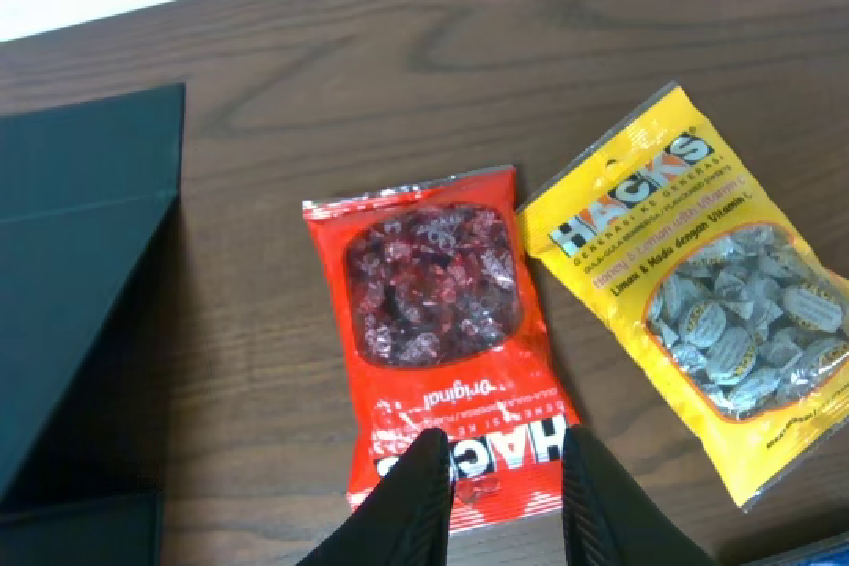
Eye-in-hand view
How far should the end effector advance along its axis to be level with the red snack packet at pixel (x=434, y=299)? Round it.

The forward offset of the red snack packet at pixel (x=434, y=299) from the gripper's fingertips along the approach axis is 0.14 m.

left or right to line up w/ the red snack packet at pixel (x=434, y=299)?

To bring the tool in line with the red snack packet at pixel (x=434, y=299), nudge it left.

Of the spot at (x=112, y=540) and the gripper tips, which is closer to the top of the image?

The gripper tips are nearer the top of the image than the spot at (x=112, y=540).

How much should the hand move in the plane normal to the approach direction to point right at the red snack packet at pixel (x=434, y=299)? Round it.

To line the gripper up with the red snack packet at pixel (x=434, y=299) in its own frame, it should move 0.03 m to the left and 0.04 m down.

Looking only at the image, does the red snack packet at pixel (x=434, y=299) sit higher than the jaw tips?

Yes.

